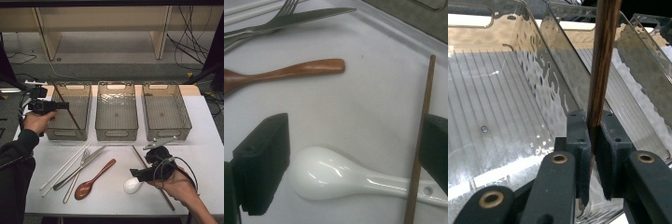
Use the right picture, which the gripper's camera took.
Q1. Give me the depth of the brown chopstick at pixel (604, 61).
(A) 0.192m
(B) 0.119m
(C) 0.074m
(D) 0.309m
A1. C

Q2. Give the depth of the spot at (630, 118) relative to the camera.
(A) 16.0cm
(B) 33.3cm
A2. B

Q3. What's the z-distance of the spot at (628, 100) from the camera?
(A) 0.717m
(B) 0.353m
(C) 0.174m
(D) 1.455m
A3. B

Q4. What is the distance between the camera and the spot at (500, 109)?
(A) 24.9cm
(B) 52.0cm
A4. A

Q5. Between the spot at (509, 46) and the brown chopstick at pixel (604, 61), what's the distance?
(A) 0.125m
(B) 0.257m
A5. B

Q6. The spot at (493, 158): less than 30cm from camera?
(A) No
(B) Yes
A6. B

